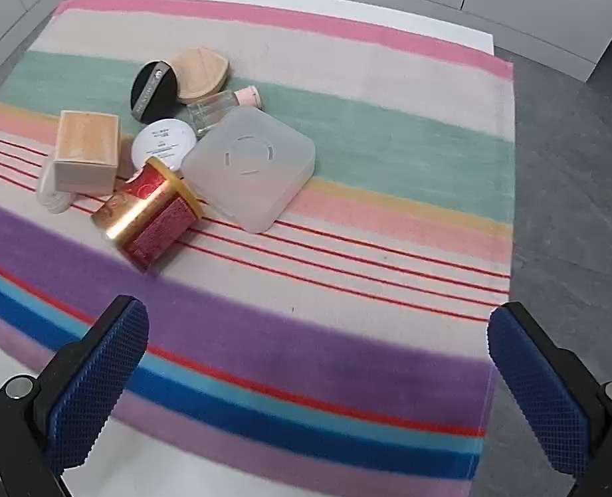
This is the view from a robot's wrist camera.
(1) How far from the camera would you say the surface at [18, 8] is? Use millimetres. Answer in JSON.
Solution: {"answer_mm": 949}
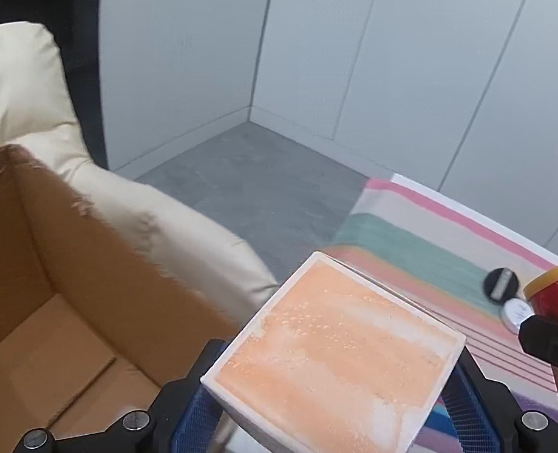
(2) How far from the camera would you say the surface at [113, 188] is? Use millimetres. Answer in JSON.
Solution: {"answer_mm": 415}
